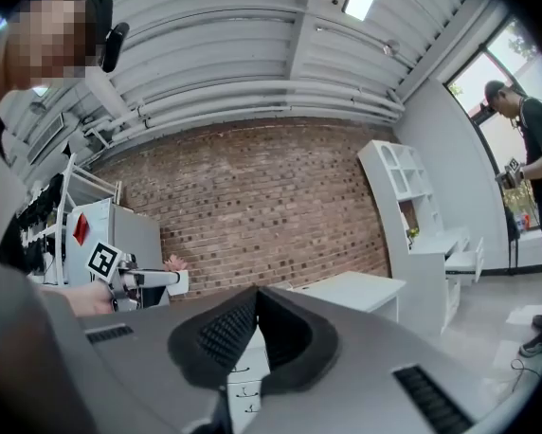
how far between the spot at pixel (225, 283) and the spot at pixel (185, 139)
1) 710 millimetres
2) 1496 millimetres
3) 337 millimetres
=> 2
So which is further, the spot at pixel (185, 139) or the spot at pixel (192, 284)?
1) the spot at pixel (185, 139)
2) the spot at pixel (192, 284)
=> 1
How far is the spot at pixel (243, 238) from me, looking through this camera?
1) 1149 millimetres
2) 544 millimetres
=> 1
Tell me the distance between the camera and the spot at pixel (301, 109).
1) 2803 millimetres
2) 1374 millimetres
=> 2
Which one is closer up, the spot at pixel (225, 283) or the spot at pixel (312, 180)?
1) the spot at pixel (312, 180)
2) the spot at pixel (225, 283)
=> 2
Find the distance between the spot at pixel (301, 109) and the spot at pixel (312, 180).
1) 401 millimetres
2) 1842 millimetres
3) 860 millimetres
4) 3948 millimetres
=> 3
